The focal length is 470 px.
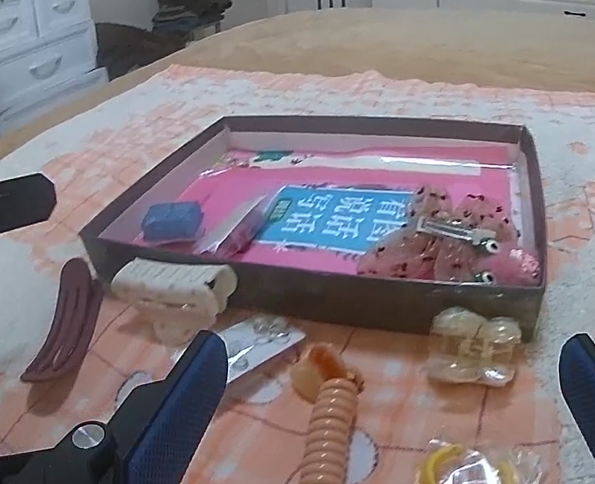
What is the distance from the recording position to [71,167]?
51.9cm

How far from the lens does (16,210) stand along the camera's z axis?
0.155m

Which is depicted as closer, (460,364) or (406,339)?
(460,364)

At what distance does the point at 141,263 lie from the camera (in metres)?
0.277

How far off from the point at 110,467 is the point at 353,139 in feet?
1.313

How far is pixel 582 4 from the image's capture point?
6.546 ft

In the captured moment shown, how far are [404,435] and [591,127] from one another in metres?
0.421

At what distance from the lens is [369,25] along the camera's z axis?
3.940ft

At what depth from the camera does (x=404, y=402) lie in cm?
20.8

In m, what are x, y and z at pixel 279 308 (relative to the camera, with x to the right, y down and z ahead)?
(-0.011, 0.038, 0.271)

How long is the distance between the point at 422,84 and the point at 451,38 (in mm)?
480

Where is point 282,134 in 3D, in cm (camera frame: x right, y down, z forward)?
(-1.6, -10.6, 46.4)

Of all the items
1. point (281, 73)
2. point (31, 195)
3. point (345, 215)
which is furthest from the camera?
point (281, 73)

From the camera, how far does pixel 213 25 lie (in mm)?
2463

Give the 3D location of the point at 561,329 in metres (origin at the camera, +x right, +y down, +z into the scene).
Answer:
(0.140, 0.049, 0.222)

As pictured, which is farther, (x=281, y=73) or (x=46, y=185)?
(x=281, y=73)

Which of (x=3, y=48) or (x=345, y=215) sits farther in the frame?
(x=3, y=48)

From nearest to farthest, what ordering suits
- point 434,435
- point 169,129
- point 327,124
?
1. point 434,435
2. point 327,124
3. point 169,129

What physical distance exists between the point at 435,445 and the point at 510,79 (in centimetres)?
62.3

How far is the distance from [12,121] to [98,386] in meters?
1.486

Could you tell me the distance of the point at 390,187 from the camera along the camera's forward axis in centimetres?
38.0

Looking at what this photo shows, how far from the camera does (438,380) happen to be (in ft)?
0.699
